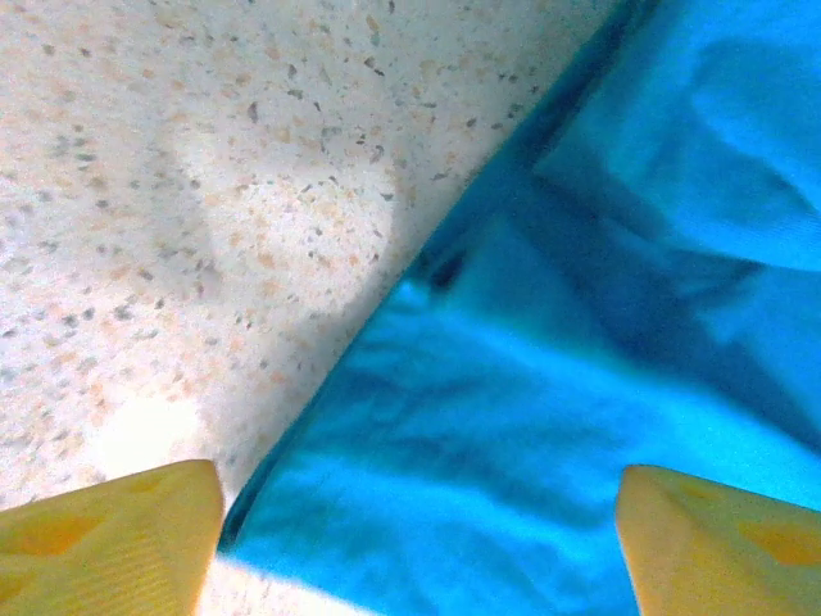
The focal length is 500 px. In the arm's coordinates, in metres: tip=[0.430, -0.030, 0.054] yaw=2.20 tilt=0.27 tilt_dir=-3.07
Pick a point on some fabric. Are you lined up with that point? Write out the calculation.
Fabric: at (608, 311)
Where the gripper would land: (396, 402)
Error right in the picture ~ 0.056 m
Error up in the picture ~ 0.024 m
Picture right, in the arm's axes = (cos(yaw), sin(yaw)) = (cos(2.20), sin(2.20)) = (-0.589, 0.808)
Picture up, in the arm's axes = (-sin(yaw), cos(yaw)) = (-0.808, -0.589)
Move = error right * picture right + error up * picture up = 0.056 * (-0.589, 0.808) + 0.024 * (-0.808, -0.589) = (-0.052, 0.031) m
Goal = tip + move = (0.430, -0.030) + (-0.052, 0.031) = (0.378, 0.001) m
Distance to move = sqrt((-0.052)**2 + 0.031**2) = 0.061 m
Lined up (within 0.02 m)? 0.061 >= 0.02, so no
